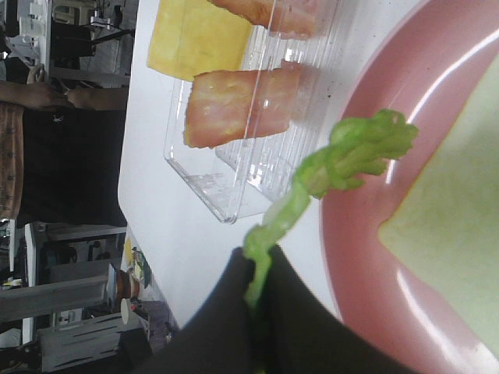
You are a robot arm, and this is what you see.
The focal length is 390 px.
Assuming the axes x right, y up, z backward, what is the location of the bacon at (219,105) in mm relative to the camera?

(-17, 38, -223)

